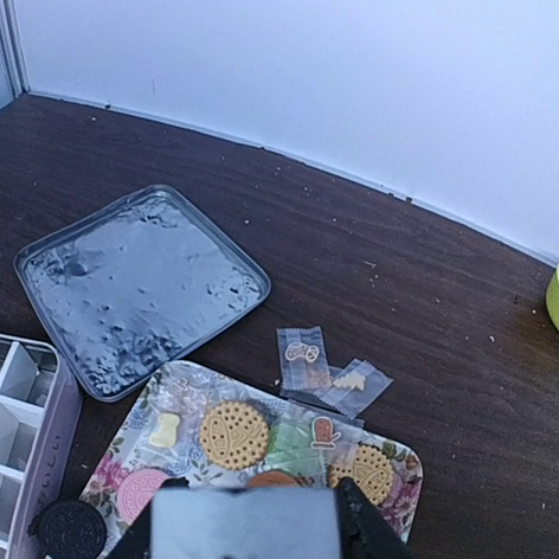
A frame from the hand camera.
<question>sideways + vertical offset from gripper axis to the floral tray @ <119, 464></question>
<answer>left by 0.095 m; down by 0.130 m</answer>
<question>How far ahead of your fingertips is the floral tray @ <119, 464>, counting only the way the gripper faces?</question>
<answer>0.115 m</answer>
